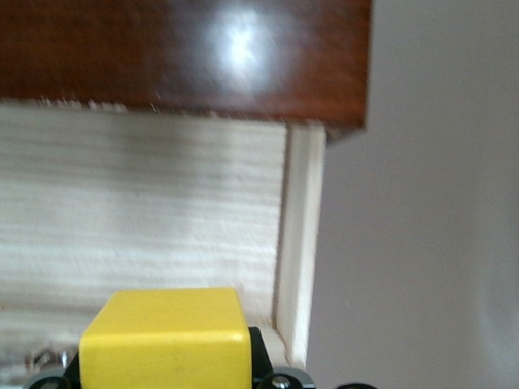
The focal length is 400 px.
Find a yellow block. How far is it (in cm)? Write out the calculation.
Location: (165, 354)
Opposite edges: (80, 367), (250, 367)
Size in the image = 250 − 80 = 170 px
Real size ≈ 5.1 cm
Distance = focal length × real size / size in the image = 400 × 5.1 / 170 = 12.0 cm
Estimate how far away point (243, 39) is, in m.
0.23
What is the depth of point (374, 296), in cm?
43.6
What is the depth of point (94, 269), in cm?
31.2
